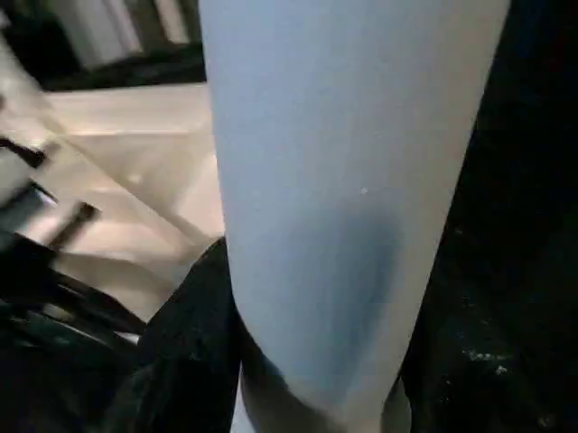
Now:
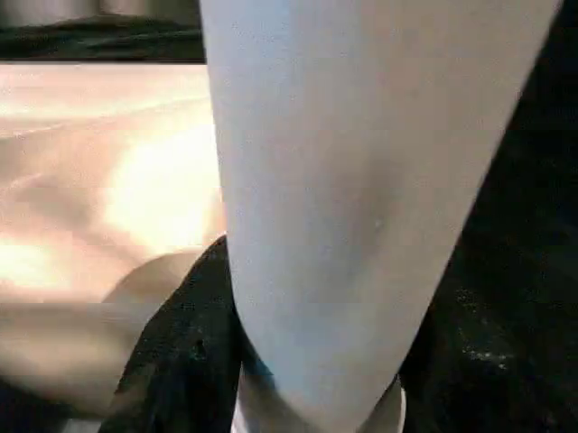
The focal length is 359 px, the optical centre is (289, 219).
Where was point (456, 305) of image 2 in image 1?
on the gripper
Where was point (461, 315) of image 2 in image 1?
on the gripper
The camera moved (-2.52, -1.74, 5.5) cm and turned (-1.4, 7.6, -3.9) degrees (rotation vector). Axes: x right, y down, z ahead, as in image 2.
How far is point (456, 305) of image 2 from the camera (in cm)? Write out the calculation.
In image 1: it moves with the camera, so can't triangulate
Estimated depth ~ 7.0 cm
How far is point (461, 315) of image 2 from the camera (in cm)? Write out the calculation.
In image 1: it moves with the camera, so can't triangulate
Estimated depth ~ 6.7 cm
